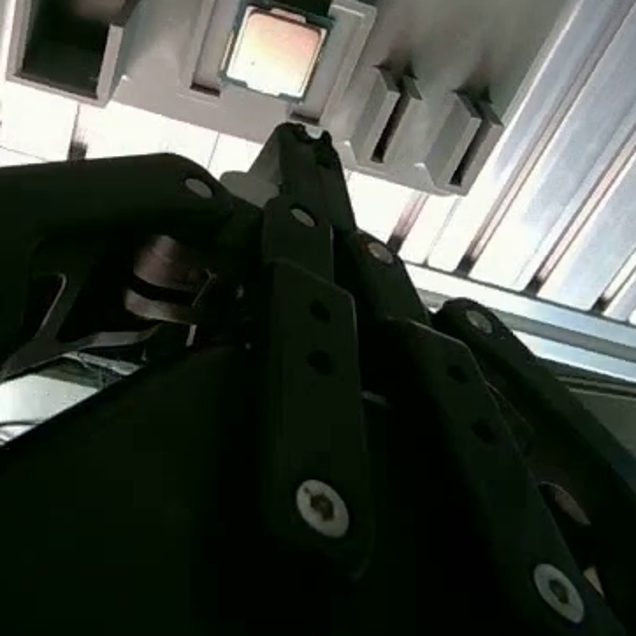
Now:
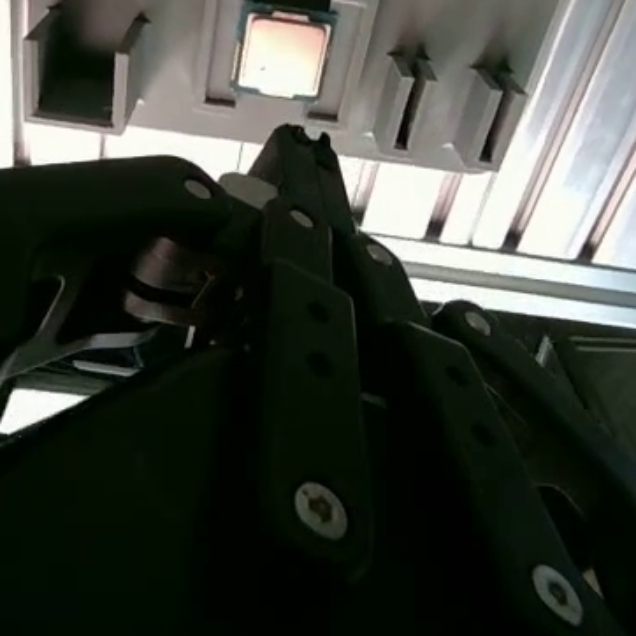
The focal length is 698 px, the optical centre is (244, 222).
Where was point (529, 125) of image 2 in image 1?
[499, 157]
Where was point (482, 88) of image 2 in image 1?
[462, 114]
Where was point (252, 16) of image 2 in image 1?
[250, 9]
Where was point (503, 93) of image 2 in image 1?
[481, 122]
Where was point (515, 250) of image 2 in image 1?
[467, 275]
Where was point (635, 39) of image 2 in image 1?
[609, 88]
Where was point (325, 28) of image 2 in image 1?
[321, 32]
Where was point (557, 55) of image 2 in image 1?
[535, 93]
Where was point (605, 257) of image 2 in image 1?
[549, 292]
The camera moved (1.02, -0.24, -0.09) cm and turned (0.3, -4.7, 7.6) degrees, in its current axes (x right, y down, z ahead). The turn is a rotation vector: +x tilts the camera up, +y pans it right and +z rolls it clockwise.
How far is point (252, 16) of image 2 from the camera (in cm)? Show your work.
Match in image 1: (250, 9)
Lens distortion: small
Corrected for the turn = (250, 9) rotated by (-0.3, 4.7, -7.6) degrees = (279, 10)
Disparity in x = 279 − 252 = 27 px
Pixels from centre = 279 − 244 = 35 px
Depth = (focal length × move right − pixels from centre × move ahead) / disparity = (698 × 1.02 − 35 × (-0.09)) / 27 = (711.96 − (-3.15)) / 27 = 715.11 / 27 = 26.5 cm
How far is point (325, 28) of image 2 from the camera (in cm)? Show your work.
Match in image 1: (321, 32)
Lens distortion: small
Corrected for the turn = (321, 32) rotated by (-0.3, 4.7, -7.6) degrees = (353, 21)
Disparity in x = 353 − 325 = 28 px
Pixels from centre = 353 − 244 = 109 px
Depth = (focal length × move right − pixels from centre × move ahead) / disparity = (698 × 1.02 − 109 × (-0.09)) / 28 = (711.96 − (-9.81)) / 28 = 721.77 / 28 = 25.8 cm
